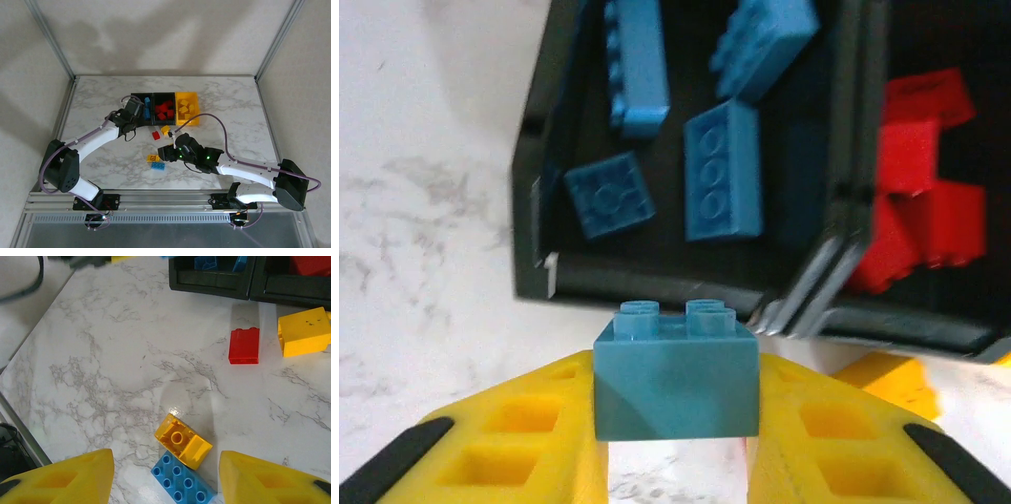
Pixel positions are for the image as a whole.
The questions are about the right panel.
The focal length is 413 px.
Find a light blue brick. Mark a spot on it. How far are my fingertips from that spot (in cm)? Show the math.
Where the fingertips would meet: pixel (678, 378), depth: about 9.5 cm
Light blue brick: pixel (675, 383), depth: about 8.0 cm
Forward = object depth - fingertip depth = 8.0 - 9.5 = -1.5 cm
Right of the fingertips: about -0.1 cm
Down from the fingertips: about -0.4 cm
Straight-line distance = sqrt(forward^2 + right^2 + down^2) = sqrt((-1.5)^2 + (-0.1)^2 + (-0.4)^2) = 1.6 cm
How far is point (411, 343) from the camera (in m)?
0.188
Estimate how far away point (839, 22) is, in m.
0.167
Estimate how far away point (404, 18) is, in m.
0.208
